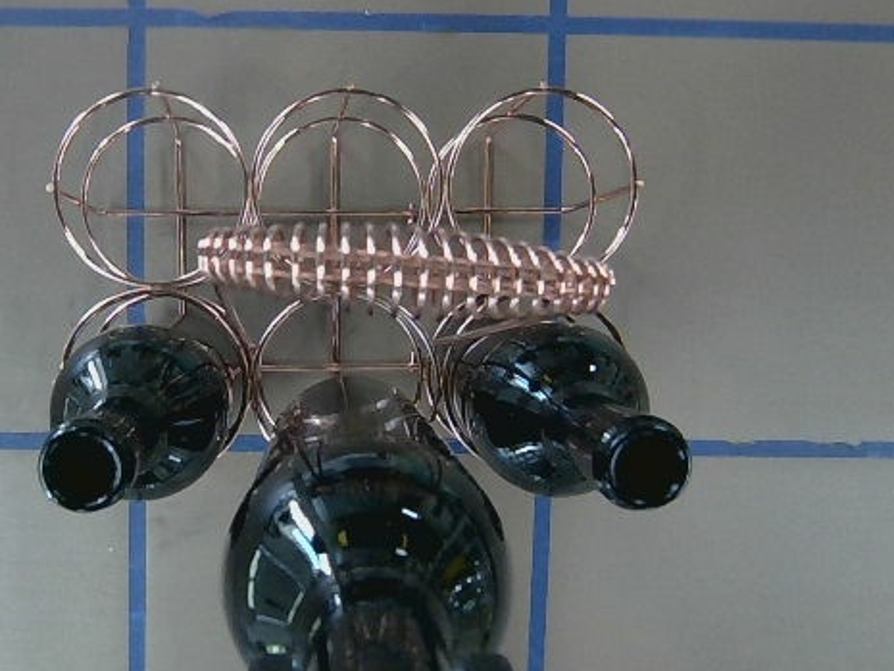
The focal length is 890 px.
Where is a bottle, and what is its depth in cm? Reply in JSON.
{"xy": [548, 400], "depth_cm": 33.9}
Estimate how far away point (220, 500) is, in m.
0.523
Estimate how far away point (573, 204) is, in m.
0.512
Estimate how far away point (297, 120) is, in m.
0.504
